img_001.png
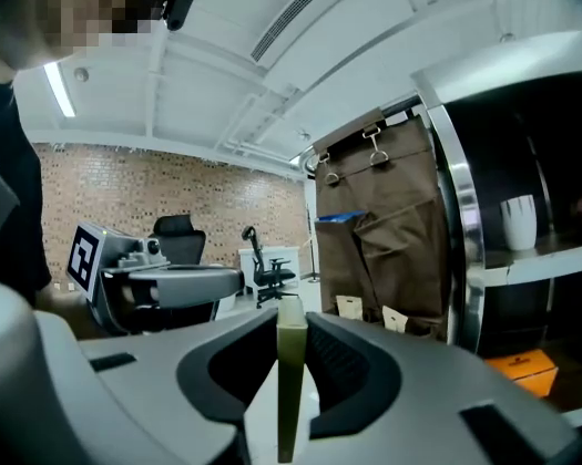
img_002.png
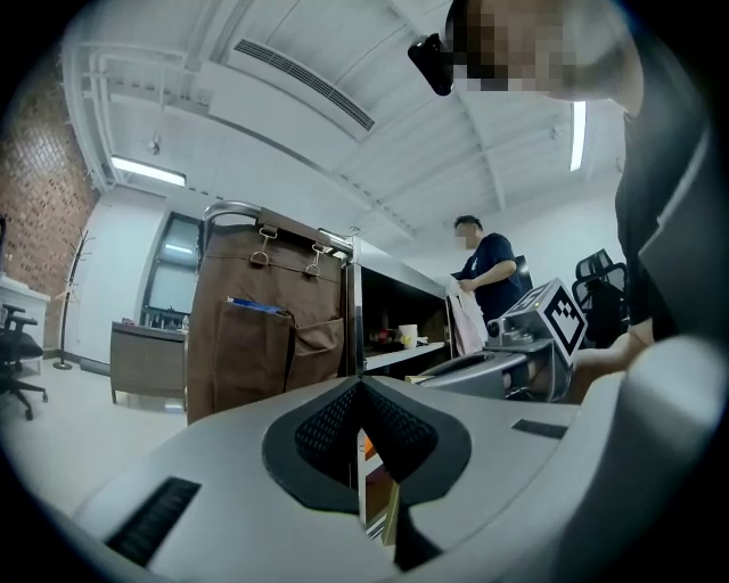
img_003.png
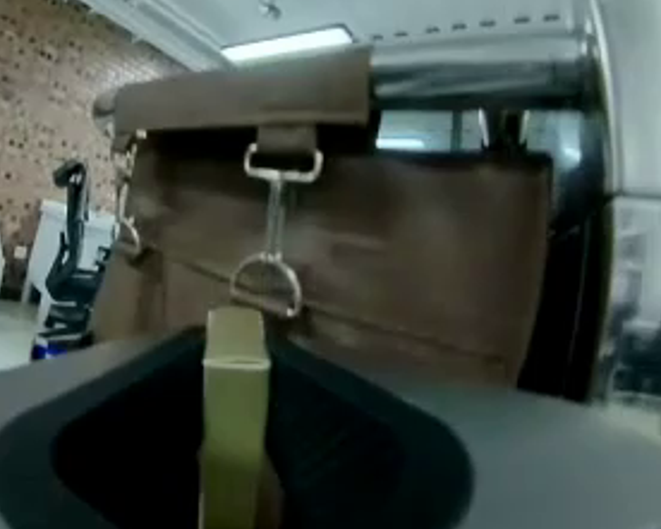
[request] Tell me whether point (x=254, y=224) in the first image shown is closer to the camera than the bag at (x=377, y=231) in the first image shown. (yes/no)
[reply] No
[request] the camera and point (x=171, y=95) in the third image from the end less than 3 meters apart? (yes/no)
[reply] Yes
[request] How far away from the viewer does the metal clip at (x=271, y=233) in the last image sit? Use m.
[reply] 0.13 meters
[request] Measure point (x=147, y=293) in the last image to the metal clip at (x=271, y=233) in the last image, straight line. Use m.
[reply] 0.10 meters
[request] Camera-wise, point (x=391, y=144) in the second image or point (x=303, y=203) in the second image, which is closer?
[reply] Point (x=391, y=144) in the second image
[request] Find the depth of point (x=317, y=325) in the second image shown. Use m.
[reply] 0.28 meters
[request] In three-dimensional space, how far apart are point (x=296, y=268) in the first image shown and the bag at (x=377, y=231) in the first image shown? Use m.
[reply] 3.01 meters
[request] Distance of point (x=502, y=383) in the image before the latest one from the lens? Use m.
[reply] 0.11 meters
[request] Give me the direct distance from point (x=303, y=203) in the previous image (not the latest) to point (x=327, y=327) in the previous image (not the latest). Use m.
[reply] 2.89 meters
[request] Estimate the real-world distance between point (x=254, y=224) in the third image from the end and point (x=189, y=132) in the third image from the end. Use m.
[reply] 2.09 meters
